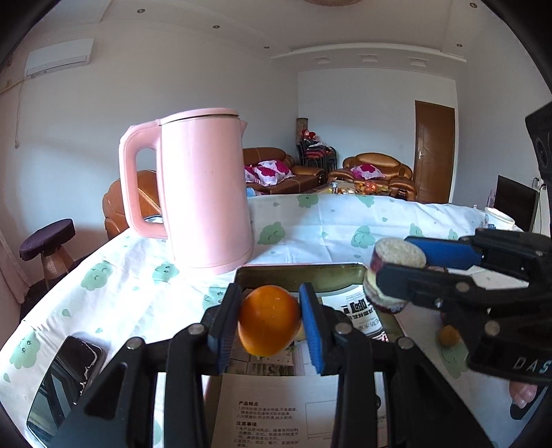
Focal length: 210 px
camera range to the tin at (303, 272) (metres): 0.235
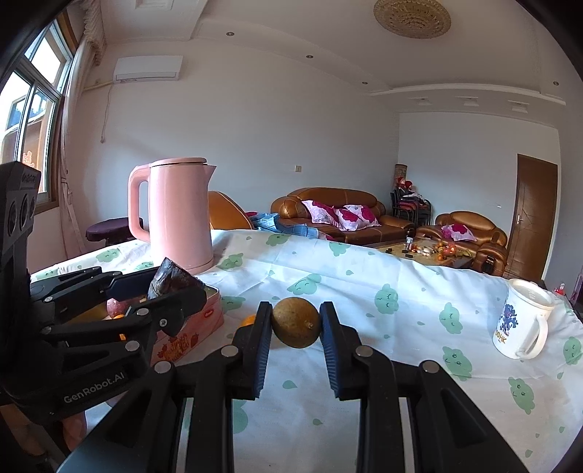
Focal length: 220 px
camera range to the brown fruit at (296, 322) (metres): 0.103
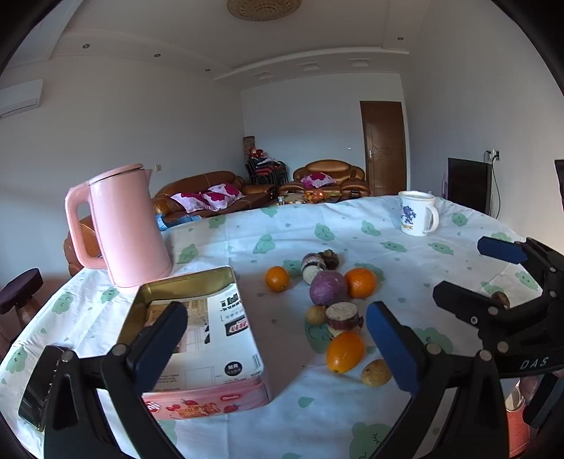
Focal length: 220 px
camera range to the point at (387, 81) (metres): 3.043
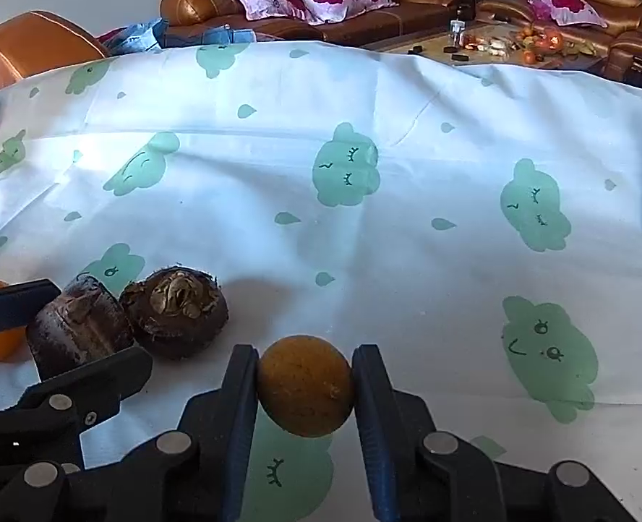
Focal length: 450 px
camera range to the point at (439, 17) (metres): 2.669
